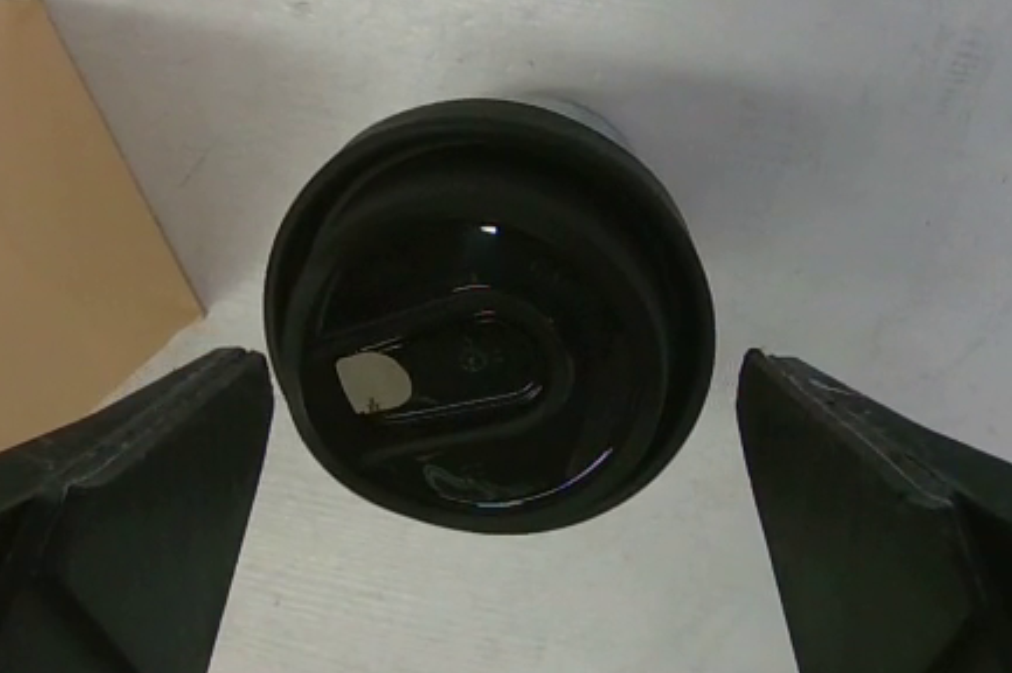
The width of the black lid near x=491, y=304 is 83 mm.
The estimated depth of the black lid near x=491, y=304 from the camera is 163 mm.
